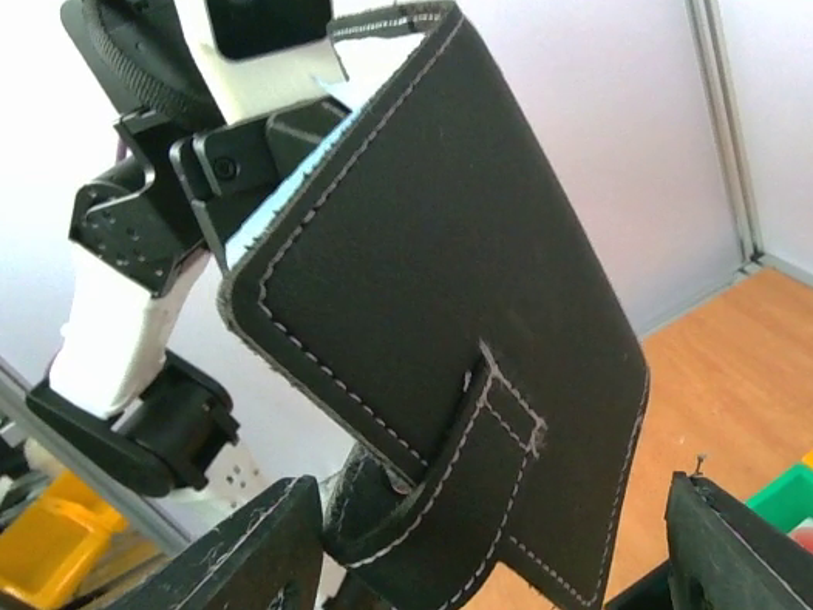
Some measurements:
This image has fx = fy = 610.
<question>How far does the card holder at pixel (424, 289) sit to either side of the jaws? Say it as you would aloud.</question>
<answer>left: ten millimetres</answer>
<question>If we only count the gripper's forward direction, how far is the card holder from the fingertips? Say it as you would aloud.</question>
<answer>seven millimetres</answer>
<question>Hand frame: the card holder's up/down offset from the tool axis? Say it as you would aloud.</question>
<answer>up: thirty-five millimetres</answer>
